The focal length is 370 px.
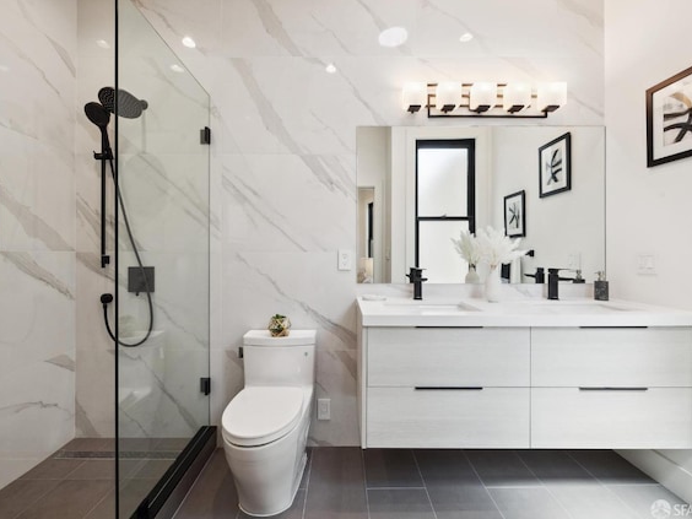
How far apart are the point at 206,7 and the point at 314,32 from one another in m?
0.64

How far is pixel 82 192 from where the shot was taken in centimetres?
214

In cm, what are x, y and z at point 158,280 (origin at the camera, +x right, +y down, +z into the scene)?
(-77, 9, 154)

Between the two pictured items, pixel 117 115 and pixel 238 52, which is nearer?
pixel 117 115

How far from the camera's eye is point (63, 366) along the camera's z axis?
2.06 meters

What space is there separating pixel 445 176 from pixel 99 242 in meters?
2.05

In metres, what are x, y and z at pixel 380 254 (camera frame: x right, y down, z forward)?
(0.21, -0.03, 2.20)

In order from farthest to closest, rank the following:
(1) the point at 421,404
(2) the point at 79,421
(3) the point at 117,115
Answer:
(2) the point at 79,421 → (1) the point at 421,404 → (3) the point at 117,115

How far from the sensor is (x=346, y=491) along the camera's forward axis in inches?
69.9

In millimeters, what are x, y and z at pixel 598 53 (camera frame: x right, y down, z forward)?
(1472, -1204, 2207)

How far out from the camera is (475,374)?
64.7 inches

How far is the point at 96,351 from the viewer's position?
216cm

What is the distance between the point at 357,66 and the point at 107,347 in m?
2.20

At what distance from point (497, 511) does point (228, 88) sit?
8.34ft

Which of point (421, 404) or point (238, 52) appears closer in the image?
point (421, 404)

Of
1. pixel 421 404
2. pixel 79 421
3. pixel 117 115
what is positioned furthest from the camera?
pixel 79 421

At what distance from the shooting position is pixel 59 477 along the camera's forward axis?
1.80 m

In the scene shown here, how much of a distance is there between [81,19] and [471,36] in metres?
2.28

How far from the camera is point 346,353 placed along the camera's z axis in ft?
7.17

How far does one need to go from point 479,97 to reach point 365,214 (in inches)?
36.4

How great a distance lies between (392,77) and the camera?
219 centimetres

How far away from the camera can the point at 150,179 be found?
1.48m

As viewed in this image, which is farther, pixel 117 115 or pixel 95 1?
pixel 95 1
